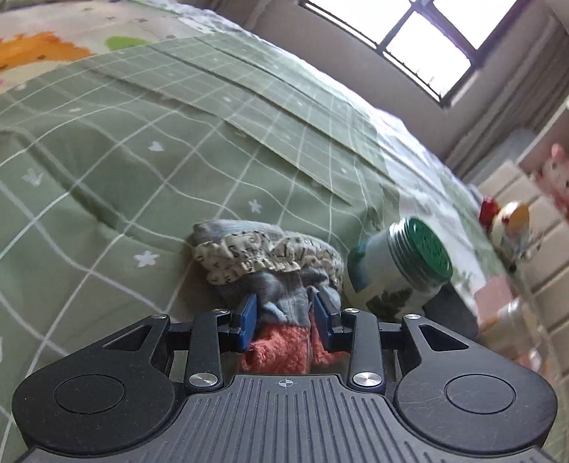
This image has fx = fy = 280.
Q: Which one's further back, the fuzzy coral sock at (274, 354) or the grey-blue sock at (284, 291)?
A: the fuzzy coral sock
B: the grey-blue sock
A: B
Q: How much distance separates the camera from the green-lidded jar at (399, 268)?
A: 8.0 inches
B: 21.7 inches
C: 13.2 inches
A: A
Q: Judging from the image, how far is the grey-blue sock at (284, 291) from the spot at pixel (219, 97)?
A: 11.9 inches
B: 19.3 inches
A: A
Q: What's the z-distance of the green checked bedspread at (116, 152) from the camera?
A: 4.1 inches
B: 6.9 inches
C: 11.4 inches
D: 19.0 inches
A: B
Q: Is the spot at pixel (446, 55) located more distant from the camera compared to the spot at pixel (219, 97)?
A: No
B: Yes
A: B
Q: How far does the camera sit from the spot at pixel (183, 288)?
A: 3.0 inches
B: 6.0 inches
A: B
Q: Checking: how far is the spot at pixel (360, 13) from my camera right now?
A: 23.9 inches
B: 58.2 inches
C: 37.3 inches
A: B
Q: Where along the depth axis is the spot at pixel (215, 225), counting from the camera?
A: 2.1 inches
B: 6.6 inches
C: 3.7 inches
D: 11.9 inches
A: B
